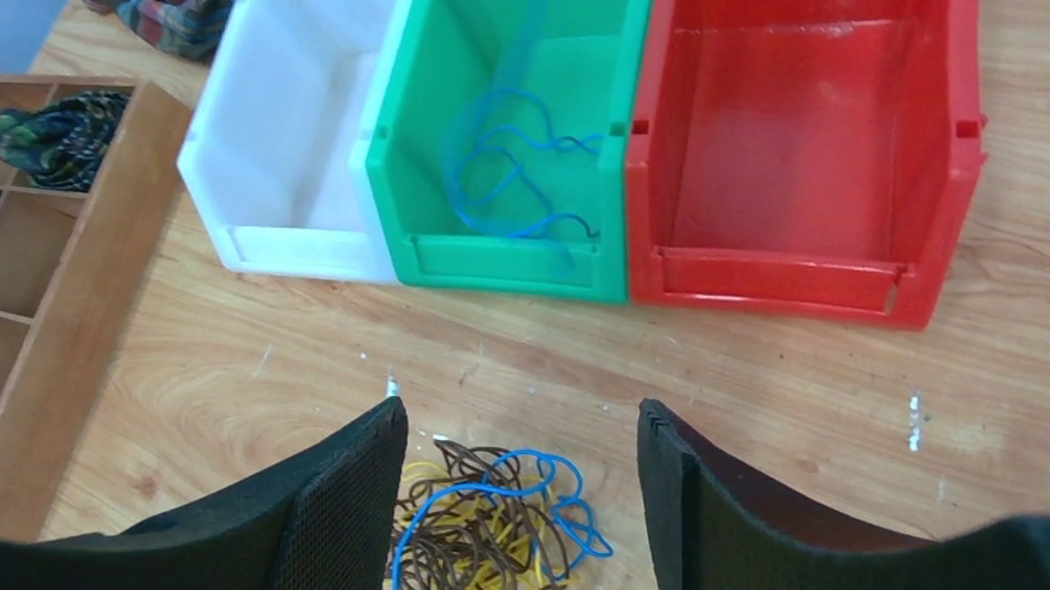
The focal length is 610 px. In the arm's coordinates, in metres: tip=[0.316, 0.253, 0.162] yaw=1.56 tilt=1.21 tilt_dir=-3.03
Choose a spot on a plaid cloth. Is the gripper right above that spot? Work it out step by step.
Plaid cloth: at (51, 142)
Where the gripper would land: (629, 476)
Gap right in the image ≈ -0.353 m
Gap up in the image ≈ 0.211 m
Image right, in the arm's axes = (cos(yaw), sin(yaw)) = (cos(1.56), sin(1.56)) = (0.011, 1.000)
Image up, in the arm's axes = (-sin(yaw), cos(yaw)) = (-1.000, 0.011)
Move = gap right × image right + gap up × image up = -0.353 × (0.011, 1.000) + 0.211 × (-1.000, 0.011) = (-0.215, -0.351) m
Target = tip + move = (0.316, 0.253) + (-0.215, -0.351) = (0.101, -0.098) m
Distance to move = √((-0.215)² + (-0.351)²) = 0.412 m
Lined up (within 0.02 m)? 0.412 ≥ 0.02, so no
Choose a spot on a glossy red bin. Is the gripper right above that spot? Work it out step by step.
Glossy red bin: at (805, 159)
Where the gripper would land: (629, 476)
Gap right in the image ≈ 0.094 m
Gap up in the image ≈ 0.149 m
Image right, in the arm's axes = (cos(yaw), sin(yaw)) = (cos(1.56), sin(1.56)) = (0.011, 1.000)
Image up, in the arm's axes = (-sin(yaw), cos(yaw)) = (-1.000, 0.011)
Move = gap right × image right + gap up × image up = 0.094 × (0.011, 1.000) + 0.149 × (-1.000, 0.011) = (-0.148, 0.096) m
Target = tip + move = (0.316, 0.253) + (-0.148, 0.096) = (0.168, 0.349) m
Distance to move = √((-0.148)² + 0.096²) = 0.176 m
Lined up (within 0.02 m)? 0.176 ≥ 0.02, so no
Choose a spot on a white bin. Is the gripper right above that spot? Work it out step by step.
White bin: at (296, 67)
Where the gripper would land: (629, 476)
Gap right in the image ≈ -0.191 m
Gap up in the image ≈ 0.248 m
Image right, in the arm's axes = (cos(yaw), sin(yaw)) = (cos(1.56), sin(1.56)) = (0.011, 1.000)
Image up, in the arm's axes = (-sin(yaw), cos(yaw)) = (-1.000, 0.011)
Move = gap right × image right + gap up × image up = -0.191 × (0.011, 1.000) + 0.248 × (-1.000, 0.011) = (-0.250, -0.188) m
Target = tip + move = (0.316, 0.253) + (-0.250, -0.188) = (0.066, 0.065) m
Distance to move = √((-0.250)² + (-0.188)²) = 0.313 m
Lined up (within 0.02 m)? 0.313 ≥ 0.02, so no
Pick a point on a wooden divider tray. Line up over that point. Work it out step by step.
Wooden divider tray: at (51, 303)
Where the gripper would land: (629, 476)
Gap right in the image ≈ -0.342 m
Gap up in the image ≈ 0.106 m
Image right, in the arm's axes = (cos(yaw), sin(yaw)) = (cos(1.56), sin(1.56)) = (0.011, 1.000)
Image up, in the arm's axes = (-sin(yaw), cos(yaw)) = (-1.000, 0.011)
Move = gap right × image right + gap up × image up = -0.342 × (0.011, 1.000) + 0.106 × (-1.000, 0.011) = (-0.110, -0.341) m
Target = tip + move = (0.316, 0.253) + (-0.110, -0.341) = (0.206, -0.088) m
Distance to move = √((-0.110)² + (-0.341)²) = 0.358 m
Lined up to begin with (within 0.02 m)? 0.358 ≥ 0.02, so no
